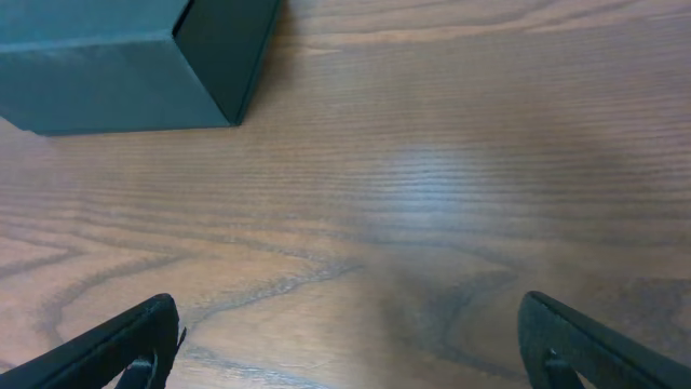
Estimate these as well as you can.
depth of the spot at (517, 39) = 0.252 m
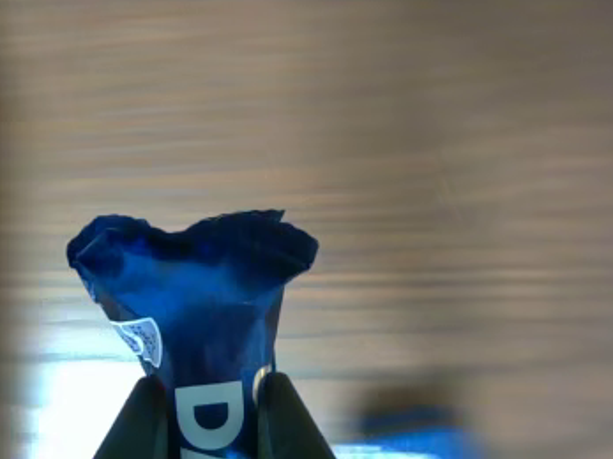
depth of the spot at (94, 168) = 0.218 m
